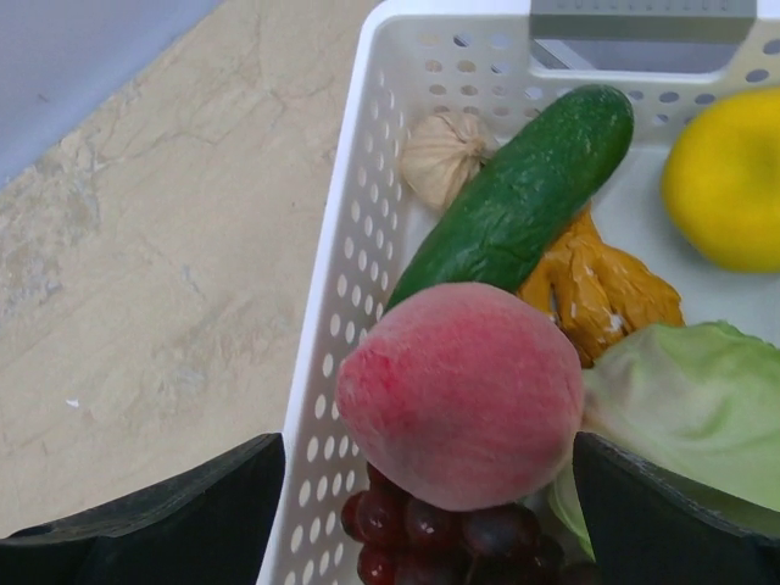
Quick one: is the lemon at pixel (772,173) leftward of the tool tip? no
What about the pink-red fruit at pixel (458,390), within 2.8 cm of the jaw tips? yes
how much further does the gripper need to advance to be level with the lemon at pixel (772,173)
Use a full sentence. Along where the gripper points, the separation between its tips and the lemon at pixel (772,173) is 8.7 cm.
